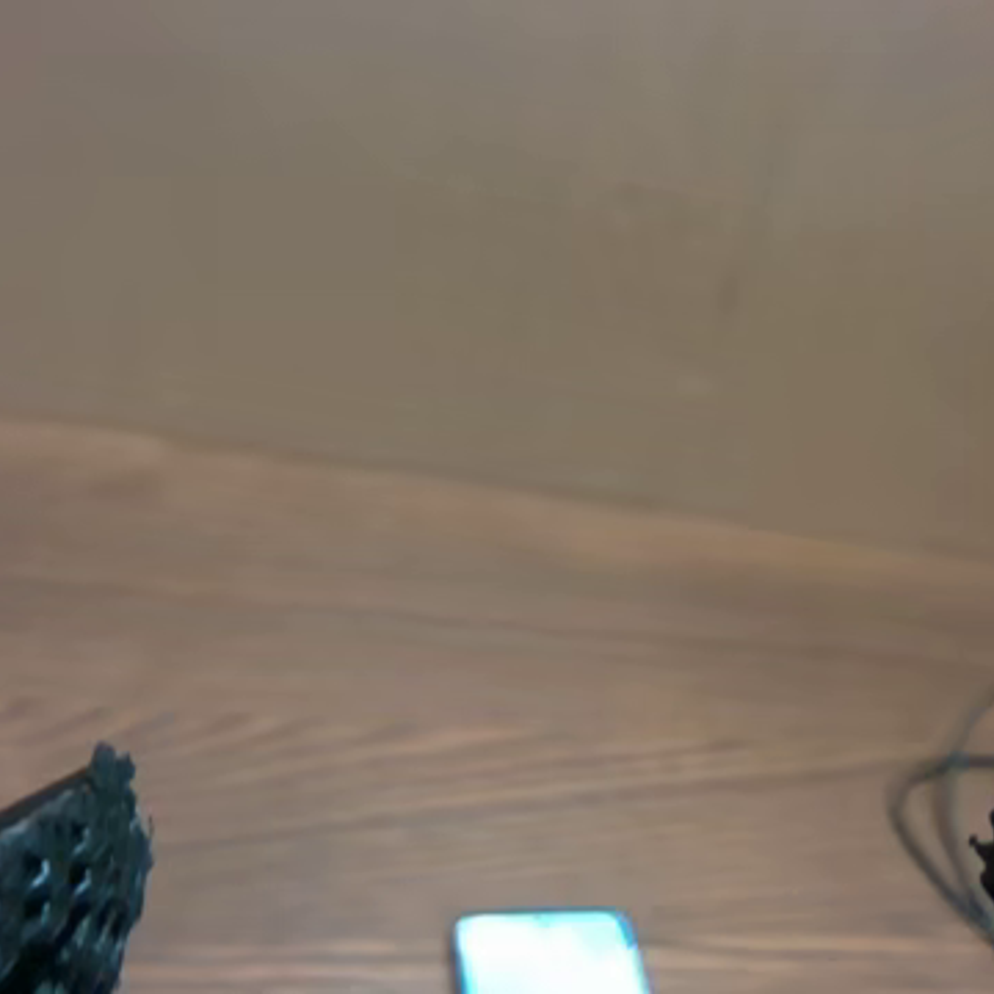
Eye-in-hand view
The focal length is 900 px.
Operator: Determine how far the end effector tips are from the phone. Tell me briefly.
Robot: 32 cm away.
